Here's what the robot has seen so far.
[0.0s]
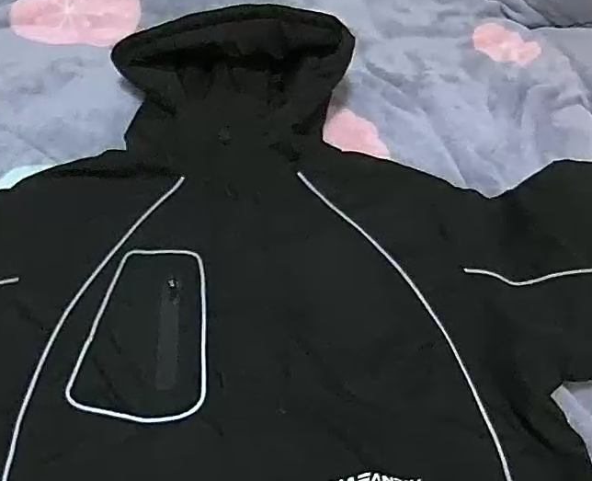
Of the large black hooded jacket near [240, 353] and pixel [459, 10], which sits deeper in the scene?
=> pixel [459, 10]
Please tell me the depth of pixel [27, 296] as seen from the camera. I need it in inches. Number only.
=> 17.5
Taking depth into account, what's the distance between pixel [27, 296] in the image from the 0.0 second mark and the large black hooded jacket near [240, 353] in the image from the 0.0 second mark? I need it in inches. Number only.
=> 7.4
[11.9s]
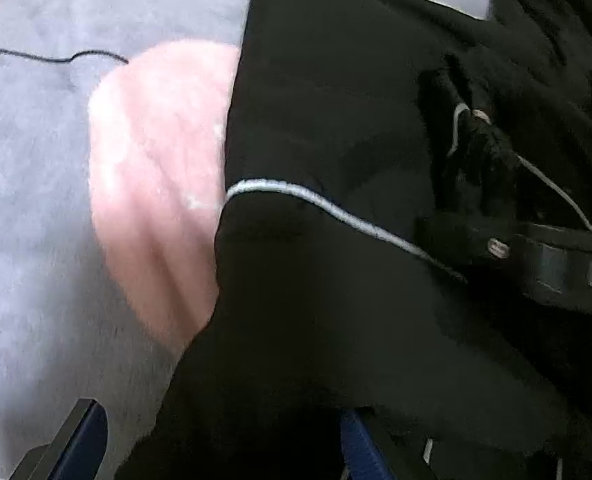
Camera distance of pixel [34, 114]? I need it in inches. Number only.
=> 6.3
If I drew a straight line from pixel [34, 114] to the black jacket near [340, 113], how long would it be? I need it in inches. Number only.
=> 5.2
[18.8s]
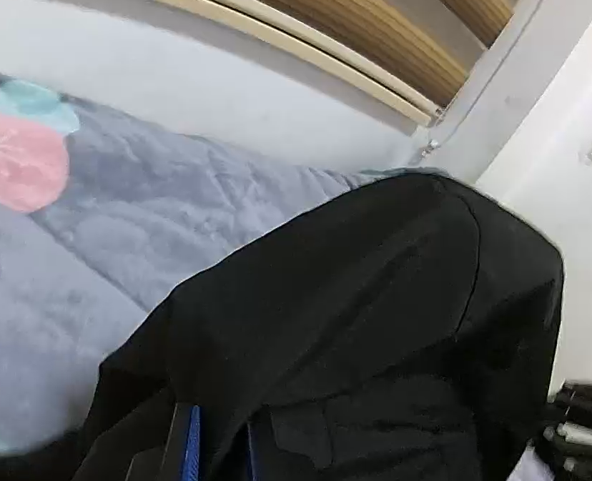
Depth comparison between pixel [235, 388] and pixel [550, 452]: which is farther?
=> pixel [550, 452]
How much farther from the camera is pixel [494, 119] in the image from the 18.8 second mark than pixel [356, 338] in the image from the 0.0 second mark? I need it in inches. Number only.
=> 17.2
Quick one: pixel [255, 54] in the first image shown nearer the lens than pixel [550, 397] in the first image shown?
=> Nope
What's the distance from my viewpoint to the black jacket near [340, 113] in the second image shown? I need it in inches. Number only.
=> 6.7
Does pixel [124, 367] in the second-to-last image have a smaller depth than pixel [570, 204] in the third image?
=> Yep
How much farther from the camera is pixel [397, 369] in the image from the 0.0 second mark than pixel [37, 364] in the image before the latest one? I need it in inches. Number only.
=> 12.3
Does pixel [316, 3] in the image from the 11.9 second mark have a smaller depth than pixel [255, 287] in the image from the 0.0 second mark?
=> Yep
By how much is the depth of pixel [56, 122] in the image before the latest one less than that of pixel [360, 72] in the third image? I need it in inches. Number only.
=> 25.5
